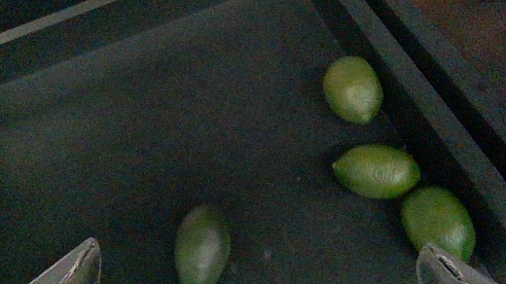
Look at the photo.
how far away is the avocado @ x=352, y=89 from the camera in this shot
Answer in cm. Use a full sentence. The avocado @ x=352, y=89 lies at roughly 43.2 centimetres from the camera.
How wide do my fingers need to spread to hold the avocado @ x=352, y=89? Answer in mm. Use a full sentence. The avocado @ x=352, y=89 is approximately 62 millimetres in width.
